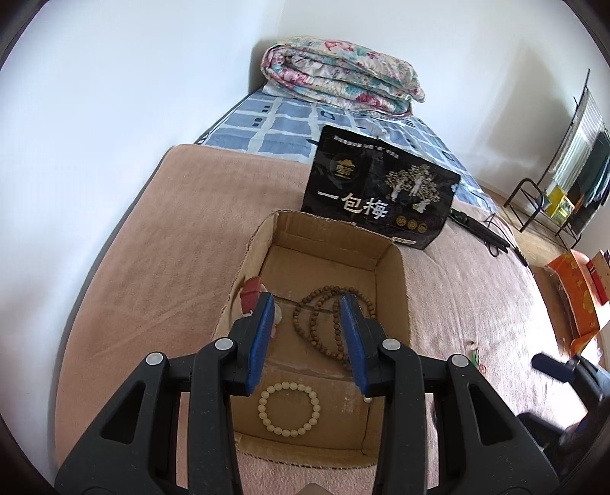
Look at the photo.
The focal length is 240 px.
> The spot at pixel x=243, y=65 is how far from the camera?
It's 685 mm away.
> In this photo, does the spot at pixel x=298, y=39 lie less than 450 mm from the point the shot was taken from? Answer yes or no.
no
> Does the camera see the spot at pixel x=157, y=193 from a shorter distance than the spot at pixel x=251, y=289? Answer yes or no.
no
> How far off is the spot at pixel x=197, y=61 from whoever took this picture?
The camera is 378 mm from the spot at pixel x=197, y=61.
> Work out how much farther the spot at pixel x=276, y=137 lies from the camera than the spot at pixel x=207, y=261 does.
Approximately 304 mm.
